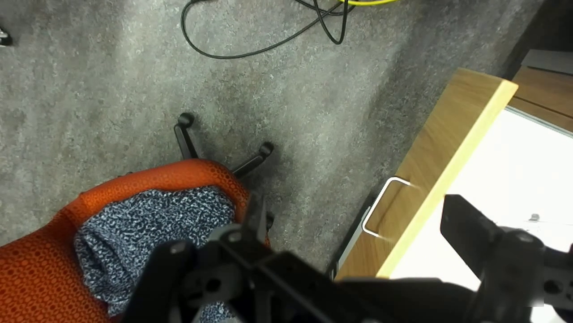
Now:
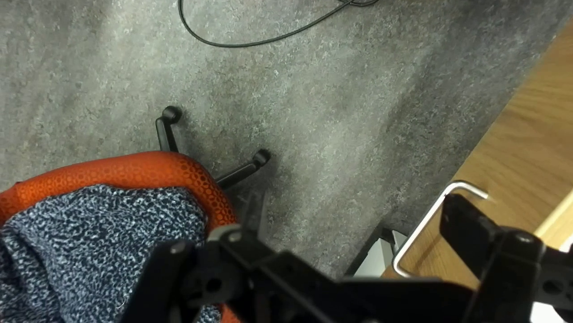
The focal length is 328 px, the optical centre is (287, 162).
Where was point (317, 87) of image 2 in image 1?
[307, 86]
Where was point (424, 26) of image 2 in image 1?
[391, 27]
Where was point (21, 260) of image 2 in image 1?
[100, 251]
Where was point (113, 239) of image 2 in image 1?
[168, 229]
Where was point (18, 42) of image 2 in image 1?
[42, 68]
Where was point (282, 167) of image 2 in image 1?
[284, 155]
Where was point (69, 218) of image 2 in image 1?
[132, 216]
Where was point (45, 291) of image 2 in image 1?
[121, 272]
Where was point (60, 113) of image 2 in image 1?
[87, 127]
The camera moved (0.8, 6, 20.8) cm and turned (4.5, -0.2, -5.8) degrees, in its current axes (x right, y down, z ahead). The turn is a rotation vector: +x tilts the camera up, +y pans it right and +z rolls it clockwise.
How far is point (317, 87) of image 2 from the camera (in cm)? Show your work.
In image 1: (307, 86)
Lens distortion: small
Without the rotation = (307, 86) rotated by (-4.5, 0.2, 5.8) degrees = (314, 115)
Disparity in y = 115 - 87 = 28 px
Pixels from centre = 115 - 162 = -47 px
Depth = (focal length · move down - pixels from centre · move ahead) / disparity = (328 · 6 - (-47) · 20.8) / 28 = (1968 - (-977.6)) / 28 = 2945.6 / 28 = 105.2 cm
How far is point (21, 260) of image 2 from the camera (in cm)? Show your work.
In image 1: (100, 251)
Lens distortion: small
Without the rotation = (100, 251) rotated by (-4.5, 0.2, 5.8) degrees = (88, 259)
Disparity in x = 88 - 21 = 67 px
Pixels from centre = 88 - 287 = -199 px
Depth = (focal length · move right - pixels from centre · move ahead) / disparity = (328 · 0.8 - (-199) · 20.8) / 67 = (262.4 - (-4139.2)) / 67 = 4401.6 / 67 = 65.7 cm
